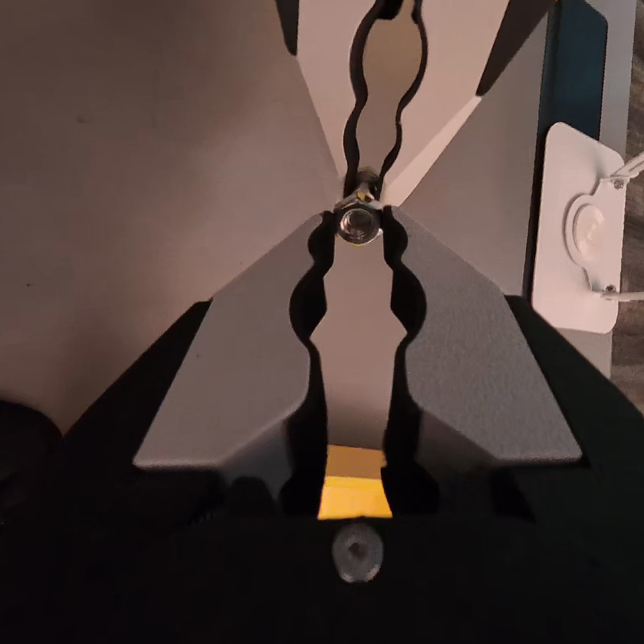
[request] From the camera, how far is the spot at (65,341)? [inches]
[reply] 10.2
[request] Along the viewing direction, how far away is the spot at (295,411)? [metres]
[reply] 0.075
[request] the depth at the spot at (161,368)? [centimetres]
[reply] 8.5
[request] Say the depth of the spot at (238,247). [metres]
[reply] 0.293
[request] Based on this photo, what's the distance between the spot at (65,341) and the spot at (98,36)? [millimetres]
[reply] 176
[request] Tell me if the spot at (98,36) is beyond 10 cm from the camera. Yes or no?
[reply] Yes.
